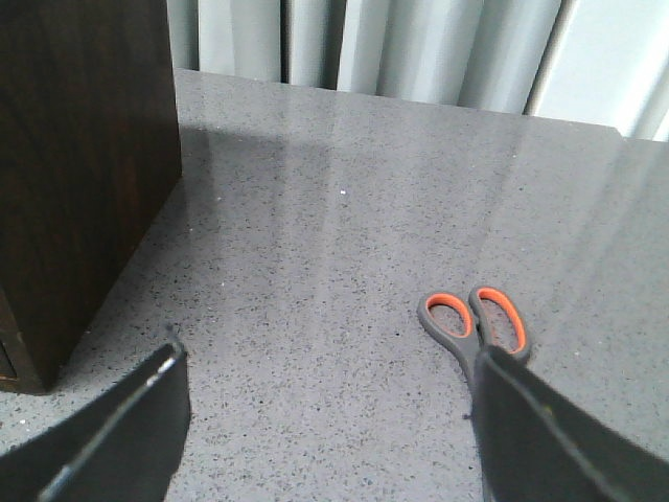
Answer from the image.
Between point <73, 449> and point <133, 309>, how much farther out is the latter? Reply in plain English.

My estimate is 28.5 cm.

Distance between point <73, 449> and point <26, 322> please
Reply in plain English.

They're about 23.1 cm apart.

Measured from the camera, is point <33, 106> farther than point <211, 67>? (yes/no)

No

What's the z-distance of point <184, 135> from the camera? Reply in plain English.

55.4 cm or so.

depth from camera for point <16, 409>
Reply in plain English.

29.0 cm from the camera.

